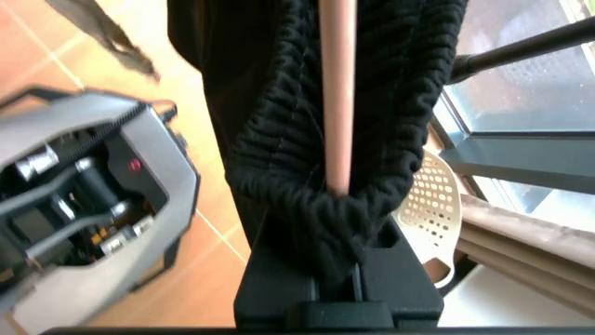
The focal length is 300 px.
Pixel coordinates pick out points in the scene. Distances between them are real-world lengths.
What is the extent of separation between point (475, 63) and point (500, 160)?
0.841m

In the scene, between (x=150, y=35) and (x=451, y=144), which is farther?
(x=451, y=144)

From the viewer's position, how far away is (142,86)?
1.014 m

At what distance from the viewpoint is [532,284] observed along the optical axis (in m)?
0.952

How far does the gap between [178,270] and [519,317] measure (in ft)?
4.073

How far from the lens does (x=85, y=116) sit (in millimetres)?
763

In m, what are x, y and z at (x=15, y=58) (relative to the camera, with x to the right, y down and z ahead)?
(-0.869, -0.339, 0.921)

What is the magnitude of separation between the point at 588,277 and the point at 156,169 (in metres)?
1.164

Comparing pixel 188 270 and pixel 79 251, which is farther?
pixel 188 270

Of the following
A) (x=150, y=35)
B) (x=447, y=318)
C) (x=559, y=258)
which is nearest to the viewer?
(x=559, y=258)

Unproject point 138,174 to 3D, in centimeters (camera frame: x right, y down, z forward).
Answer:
(-42.6, 2.0, 81.0)

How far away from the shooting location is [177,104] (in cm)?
104.6

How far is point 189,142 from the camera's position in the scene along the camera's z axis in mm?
1070

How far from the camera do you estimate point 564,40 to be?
0.800 feet

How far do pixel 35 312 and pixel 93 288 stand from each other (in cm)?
13.7

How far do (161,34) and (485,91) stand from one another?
1.157m

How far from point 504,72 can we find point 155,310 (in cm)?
148.1

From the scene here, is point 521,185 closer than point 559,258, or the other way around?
point 559,258

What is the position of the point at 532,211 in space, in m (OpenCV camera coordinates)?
(1.072, 0.201, 1.334)

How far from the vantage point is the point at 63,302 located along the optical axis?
0.783 meters

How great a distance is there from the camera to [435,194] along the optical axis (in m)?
1.070

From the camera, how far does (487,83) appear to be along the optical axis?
1.040 m

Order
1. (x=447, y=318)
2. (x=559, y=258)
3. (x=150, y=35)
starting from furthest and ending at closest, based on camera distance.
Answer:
(x=447, y=318), (x=150, y=35), (x=559, y=258)
